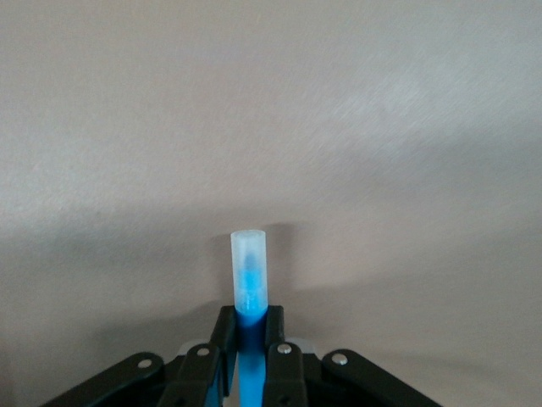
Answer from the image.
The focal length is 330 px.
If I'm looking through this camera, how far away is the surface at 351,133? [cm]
16 centimeters.

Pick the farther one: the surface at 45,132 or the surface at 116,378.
The surface at 45,132.

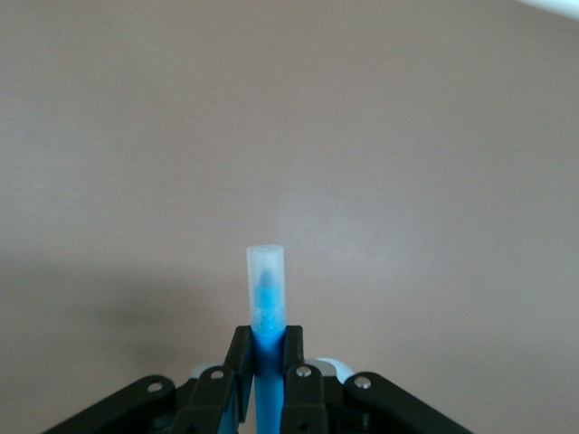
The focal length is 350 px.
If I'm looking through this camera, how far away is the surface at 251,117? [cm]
37 centimeters.

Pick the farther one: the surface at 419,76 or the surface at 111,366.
The surface at 419,76.

